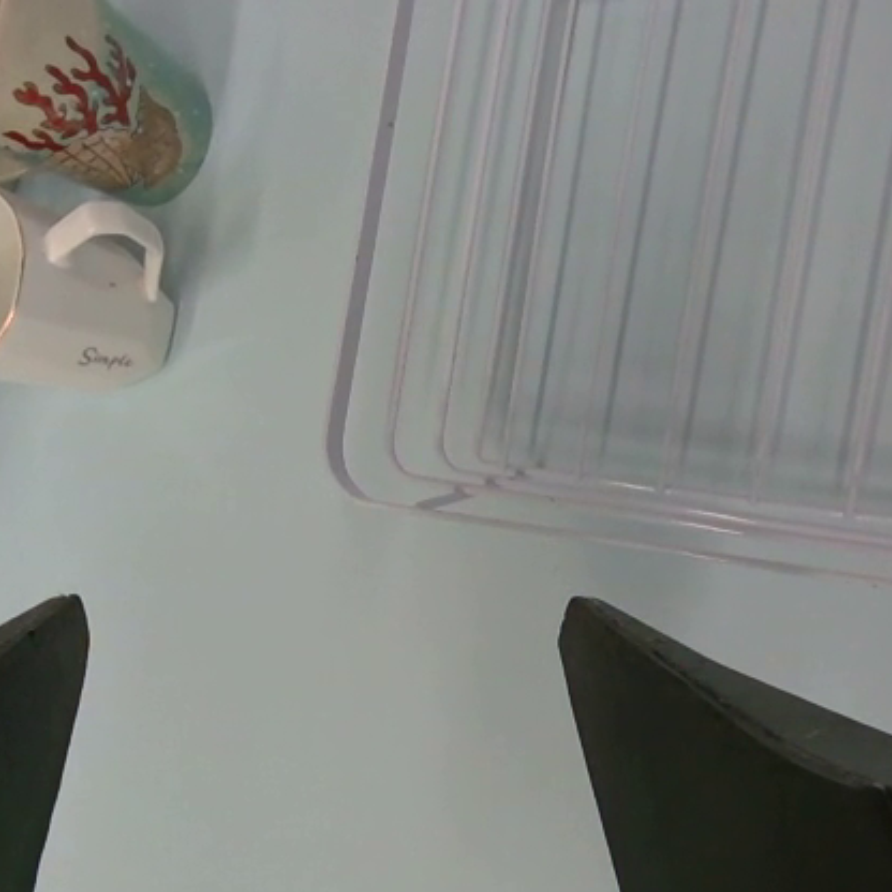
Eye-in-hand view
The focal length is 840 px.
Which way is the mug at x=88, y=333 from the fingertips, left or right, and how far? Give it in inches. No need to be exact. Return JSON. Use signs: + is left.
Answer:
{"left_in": 4}
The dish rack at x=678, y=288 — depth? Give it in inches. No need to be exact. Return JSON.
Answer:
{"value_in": 12}
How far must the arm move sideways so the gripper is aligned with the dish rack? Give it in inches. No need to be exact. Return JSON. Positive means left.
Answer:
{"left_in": -5}
